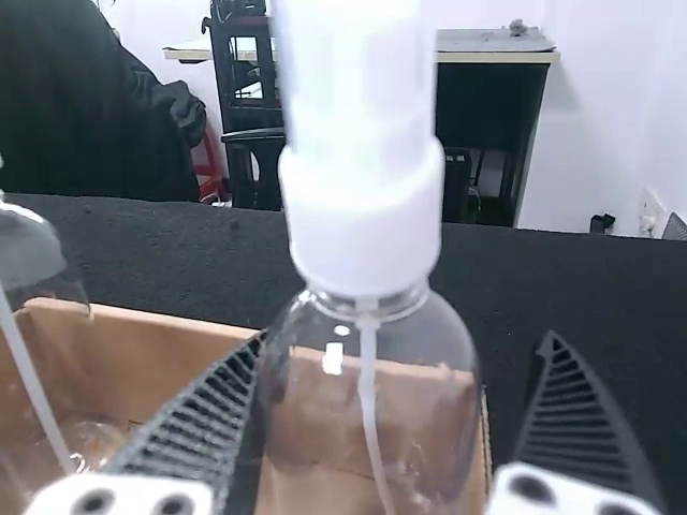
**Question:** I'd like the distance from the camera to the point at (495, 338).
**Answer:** 210 mm.

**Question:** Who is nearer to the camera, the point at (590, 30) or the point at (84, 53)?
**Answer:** The point at (84, 53).

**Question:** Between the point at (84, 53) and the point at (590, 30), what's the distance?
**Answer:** 1324 mm.

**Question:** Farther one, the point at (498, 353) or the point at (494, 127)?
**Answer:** The point at (494, 127).

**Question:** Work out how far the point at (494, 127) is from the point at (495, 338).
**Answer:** 1546 mm.

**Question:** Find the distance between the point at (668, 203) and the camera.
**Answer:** 1344 mm.

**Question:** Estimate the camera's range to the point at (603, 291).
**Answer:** 237 mm.

